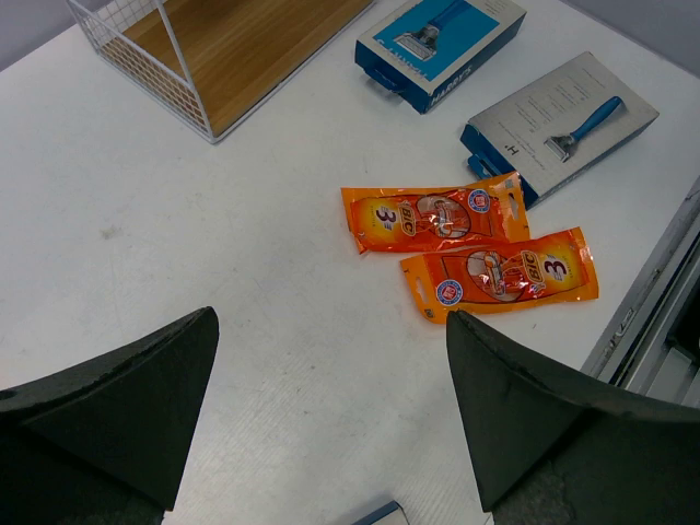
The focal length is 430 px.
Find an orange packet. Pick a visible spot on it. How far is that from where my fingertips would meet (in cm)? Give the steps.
Where the fingertips would meet: pixel (333, 317), depth: about 14.9 cm
Orange packet: pixel (389, 219), depth: about 42.9 cm
Forward = object depth - fingertip depth = 42.9 - 14.9 = 28.0 cm
Right of the fingertips: about 4.7 cm
Down from the fingertips: about -6.5 cm
Straight-line distance = sqrt(forward^2 + right^2 + down^2) = sqrt(28.0^2 + 4.7^2 + (-6.5)^2) = 29.1 cm
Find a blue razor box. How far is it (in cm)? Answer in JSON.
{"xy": [423, 49], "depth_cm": 49.3}
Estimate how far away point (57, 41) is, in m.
0.515
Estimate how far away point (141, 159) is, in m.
0.462
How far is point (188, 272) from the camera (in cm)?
41.9
